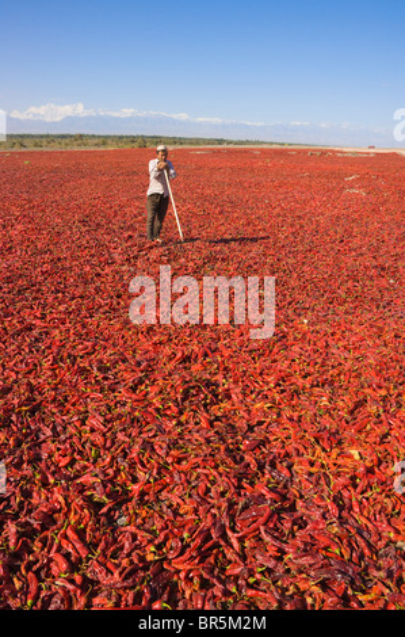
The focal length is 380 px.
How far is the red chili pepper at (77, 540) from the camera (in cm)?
347.9
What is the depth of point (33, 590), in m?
3.148
